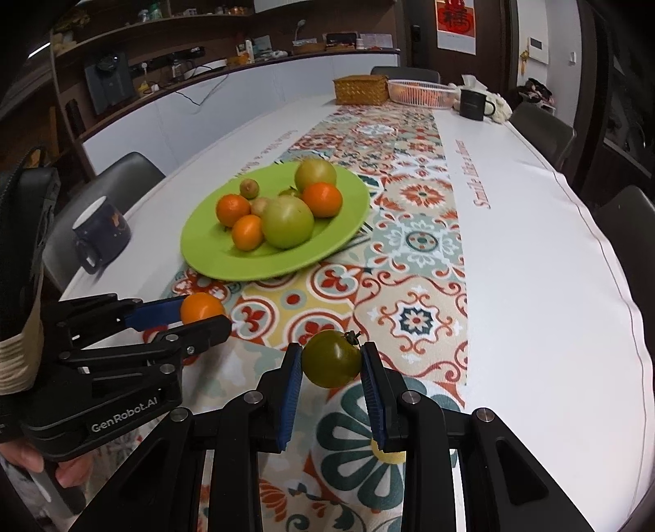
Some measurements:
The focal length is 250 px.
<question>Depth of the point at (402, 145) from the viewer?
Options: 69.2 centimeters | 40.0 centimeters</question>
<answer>40.0 centimeters</answer>
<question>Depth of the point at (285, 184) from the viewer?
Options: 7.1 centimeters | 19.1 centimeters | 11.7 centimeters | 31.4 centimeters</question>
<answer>31.4 centimeters</answer>
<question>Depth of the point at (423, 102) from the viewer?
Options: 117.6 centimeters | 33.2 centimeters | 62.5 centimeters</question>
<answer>62.5 centimeters</answer>
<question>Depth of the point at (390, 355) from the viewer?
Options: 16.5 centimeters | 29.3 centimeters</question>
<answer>16.5 centimeters</answer>
